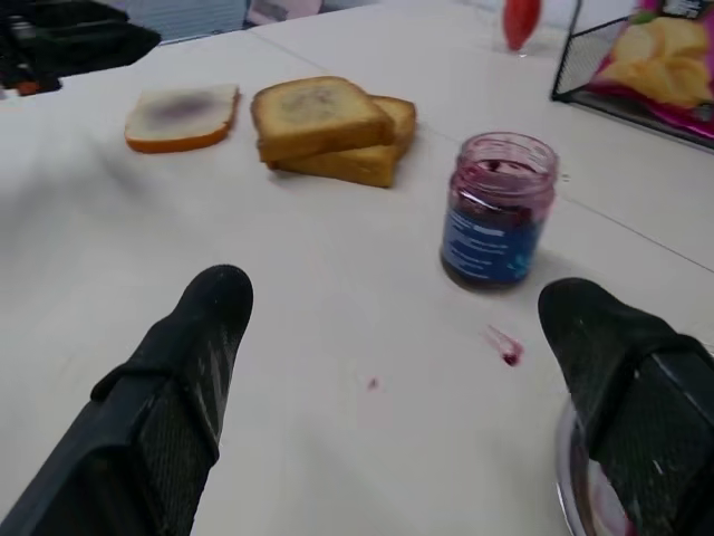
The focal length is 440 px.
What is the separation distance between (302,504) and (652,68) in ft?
1.532

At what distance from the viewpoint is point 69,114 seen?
46.5cm

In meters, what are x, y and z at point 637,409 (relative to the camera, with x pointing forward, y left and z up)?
(0.070, -0.046, -0.022)

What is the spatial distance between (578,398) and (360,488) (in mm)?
125

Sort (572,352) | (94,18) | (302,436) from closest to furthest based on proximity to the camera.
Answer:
(572,352)
(302,436)
(94,18)

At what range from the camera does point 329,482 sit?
0.611 ft

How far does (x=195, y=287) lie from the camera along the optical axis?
0.091m

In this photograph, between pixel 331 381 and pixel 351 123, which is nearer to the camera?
pixel 331 381

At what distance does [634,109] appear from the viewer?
0.441 m

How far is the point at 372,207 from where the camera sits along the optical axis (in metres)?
0.333

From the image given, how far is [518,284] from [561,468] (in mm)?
125

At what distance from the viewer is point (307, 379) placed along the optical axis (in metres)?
0.222

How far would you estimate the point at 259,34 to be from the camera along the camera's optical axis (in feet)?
2.184

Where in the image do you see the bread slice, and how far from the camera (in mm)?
[182, 115], 435 mm

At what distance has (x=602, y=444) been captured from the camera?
0.260 ft

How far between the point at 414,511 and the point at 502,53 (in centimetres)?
59.0

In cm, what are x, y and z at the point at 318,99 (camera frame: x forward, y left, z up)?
(39.0, 2.9, 15.1)

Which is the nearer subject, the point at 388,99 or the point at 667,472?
the point at 667,472
